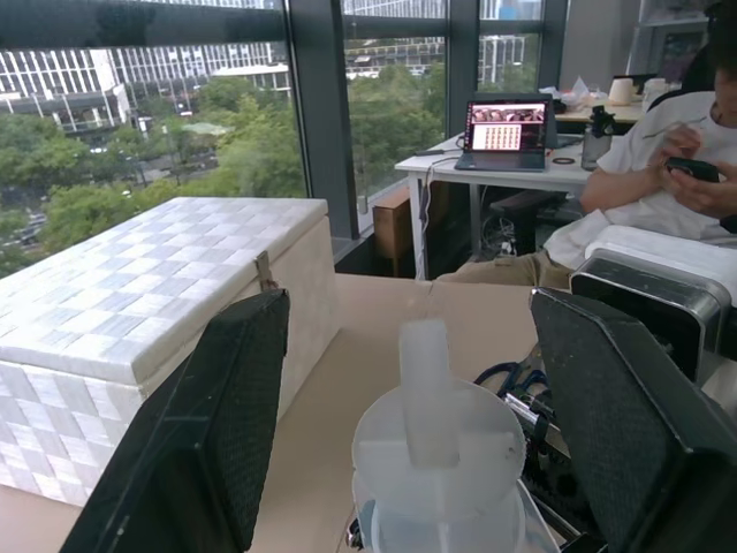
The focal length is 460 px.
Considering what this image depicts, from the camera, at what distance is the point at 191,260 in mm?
384

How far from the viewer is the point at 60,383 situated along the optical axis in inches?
11.91

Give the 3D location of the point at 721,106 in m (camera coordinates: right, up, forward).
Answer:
(0.720, 0.352, 0.914)

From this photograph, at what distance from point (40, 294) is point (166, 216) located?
6.88 inches

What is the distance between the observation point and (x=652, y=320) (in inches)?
4.95

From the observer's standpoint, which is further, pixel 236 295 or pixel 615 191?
pixel 615 191

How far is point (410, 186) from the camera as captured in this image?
5.539ft

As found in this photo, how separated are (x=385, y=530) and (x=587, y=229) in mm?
1098

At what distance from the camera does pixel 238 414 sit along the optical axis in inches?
2.69

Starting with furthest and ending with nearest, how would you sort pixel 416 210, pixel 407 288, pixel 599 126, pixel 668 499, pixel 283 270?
pixel 416 210 > pixel 599 126 > pixel 407 288 > pixel 283 270 > pixel 668 499

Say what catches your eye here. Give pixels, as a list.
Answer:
- plunger (425, 375)

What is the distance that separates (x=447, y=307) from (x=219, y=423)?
21.94 inches

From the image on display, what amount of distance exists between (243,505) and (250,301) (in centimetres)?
4.1

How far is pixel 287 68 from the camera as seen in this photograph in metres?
1.519

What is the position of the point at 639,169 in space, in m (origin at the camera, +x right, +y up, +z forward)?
(0.602, 0.242, 0.998)

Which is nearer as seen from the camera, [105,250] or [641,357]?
[641,357]

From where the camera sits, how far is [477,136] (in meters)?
1.657

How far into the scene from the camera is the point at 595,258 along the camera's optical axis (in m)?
0.150
